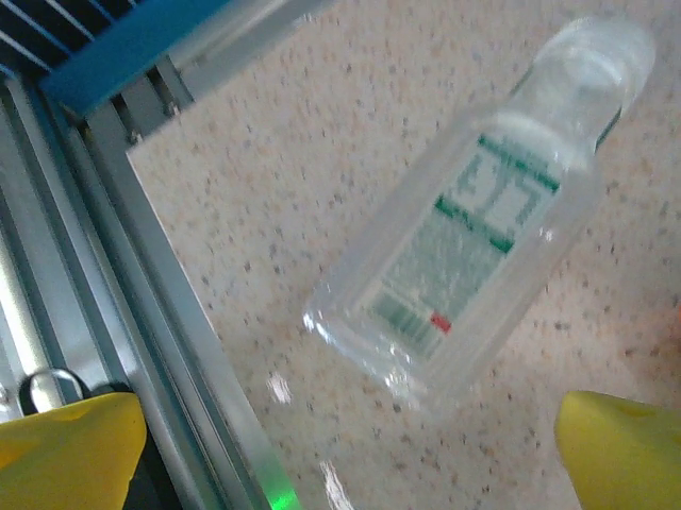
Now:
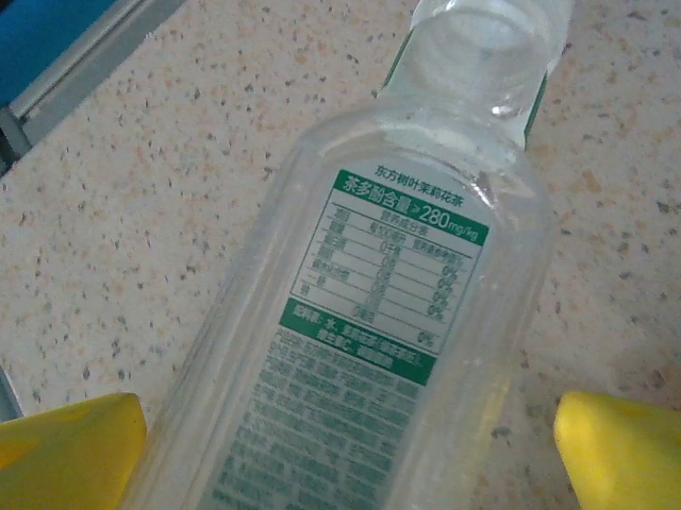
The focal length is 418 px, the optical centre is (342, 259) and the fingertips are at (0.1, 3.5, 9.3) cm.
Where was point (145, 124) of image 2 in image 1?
[304, 86]
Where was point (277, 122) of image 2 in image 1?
[414, 98]
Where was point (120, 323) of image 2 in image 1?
[277, 233]
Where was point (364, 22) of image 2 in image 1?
[488, 32]
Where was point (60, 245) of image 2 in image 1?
[227, 172]
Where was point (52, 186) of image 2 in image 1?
[222, 126]
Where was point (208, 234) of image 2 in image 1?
[353, 174]
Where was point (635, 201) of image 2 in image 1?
[675, 183]
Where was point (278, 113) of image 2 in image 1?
[415, 91]
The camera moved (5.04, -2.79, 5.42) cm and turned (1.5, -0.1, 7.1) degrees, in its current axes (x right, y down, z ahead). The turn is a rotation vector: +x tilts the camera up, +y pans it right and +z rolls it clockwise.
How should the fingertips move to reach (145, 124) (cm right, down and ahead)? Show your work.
Match in image 1: (304, 86)
Lens distortion: small
With the camera's turn undone = (304, 86) rotated by (-1.5, 0.1, -7.1) degrees = (285, 105)
Parallax in x = 285 - 145 = 140 px
Pixels from centre = 285 - 342 = -57 px
Depth = (focal length * move right - pixels from centre * move ahead) / parallax = (418 * 5.04 - (-57) * 5.42) / 140 = (2106.72 - (-308.94)) / 140 = 2415.66 / 140 = 17.3 cm
Right of the camera = (x - centre x) * depth / focal length = (145 - 342) * 17.3 / 418 = -8.2 cm
Down from the camera = (y - centre y) * depth / focal length = (124 - 259) * 17.3 / 418 = -5.6 cm
From the fingertips = (right, down, depth) - fingertips = (-8.2, -5.6, 17.3) - (0.1, 3.5, 9.3) = (-8.3, -9.1, 8.0) cm
Between the fingers? no
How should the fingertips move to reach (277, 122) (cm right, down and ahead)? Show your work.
Match in image 1: (414, 98)
Lens distortion: small
With the camera's turn undone = (414, 98) rotated by (-1.5, 0.1, -7.1) degrees = (394, 103)
Parallax in x = 394 - 277 = 117 px
Pixels from centre = 394 - 342 = 52 px
Depth = (focal length * move right - pixels from centre * move ahead) / parallax = (418 * 5.04 - 52 * 5.42) / 117 = (2106.72 - 281.84) / 117 = 1824.88 / 117 = 15.6 cm
Right of the camera = (x - centre x) * depth / focal length = (277 - 342) * 15.6 / 418 = -2.4 cm
Down from the camera = (y - centre y) * depth / focal length = (122 - 259) * 15.6 / 418 = -5.1 cm
From the fingertips = (right, down, depth) - fingertips = (-2.4, -5.1, 15.6) - (0.1, 3.5, 9.3) = (-2.5, -8.6, 6.3) cm
Between the fingers? no
